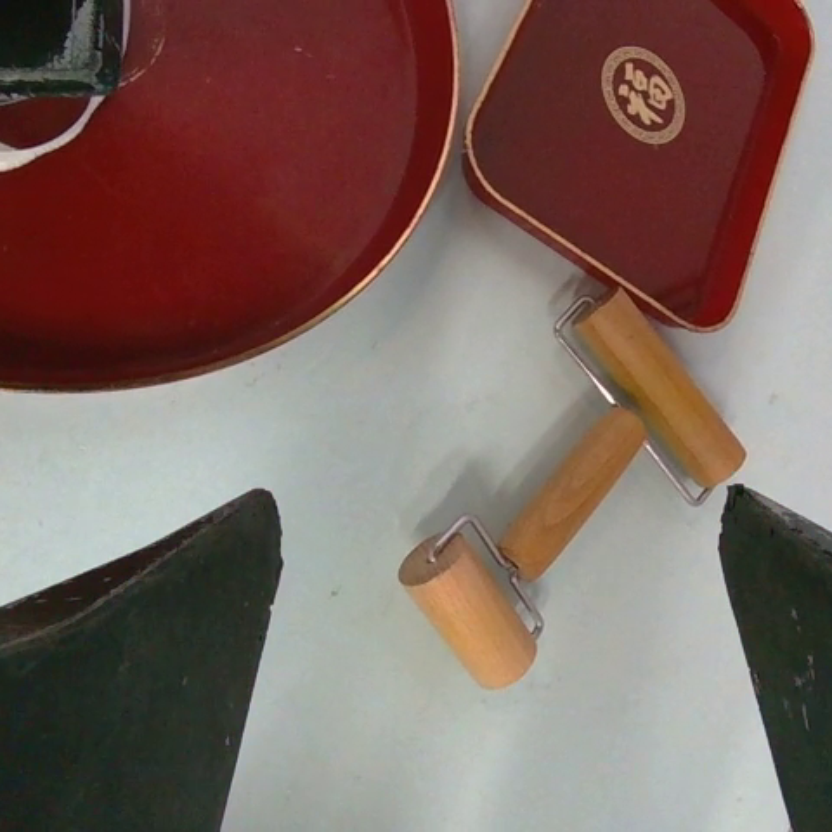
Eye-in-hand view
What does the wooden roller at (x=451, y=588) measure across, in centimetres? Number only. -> 2.8
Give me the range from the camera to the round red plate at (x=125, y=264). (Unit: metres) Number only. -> 0.273
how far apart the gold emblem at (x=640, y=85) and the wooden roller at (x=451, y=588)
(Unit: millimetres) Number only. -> 285
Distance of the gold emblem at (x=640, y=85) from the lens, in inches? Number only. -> 15.6
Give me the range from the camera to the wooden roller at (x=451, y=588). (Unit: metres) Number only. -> 0.273
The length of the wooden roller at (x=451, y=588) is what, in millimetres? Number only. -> 65
